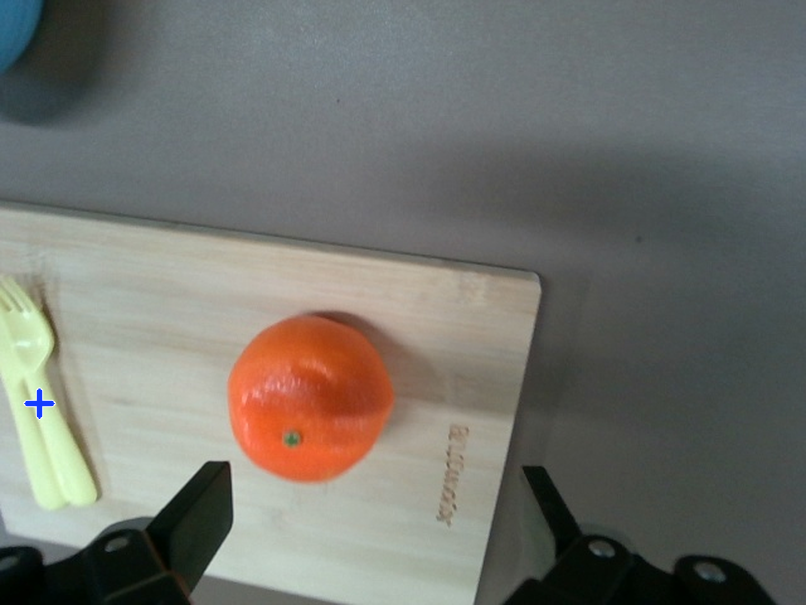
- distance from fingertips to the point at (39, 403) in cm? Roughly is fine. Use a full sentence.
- The point at (39, 403) is located 23 cm from the end effector's fingertips.
